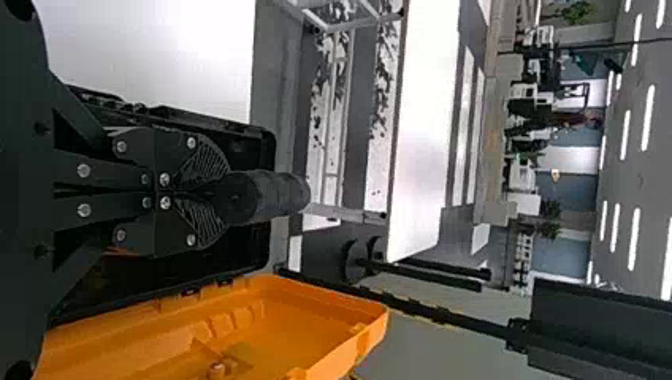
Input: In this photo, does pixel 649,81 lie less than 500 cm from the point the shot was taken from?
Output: No
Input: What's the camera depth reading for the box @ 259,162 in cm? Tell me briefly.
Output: Roughly 44 cm from the viewpoint.
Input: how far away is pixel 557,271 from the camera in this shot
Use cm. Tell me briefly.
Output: 1111 cm or so.
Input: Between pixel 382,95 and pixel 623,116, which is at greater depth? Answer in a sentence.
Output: Pixel 623,116 is further away.
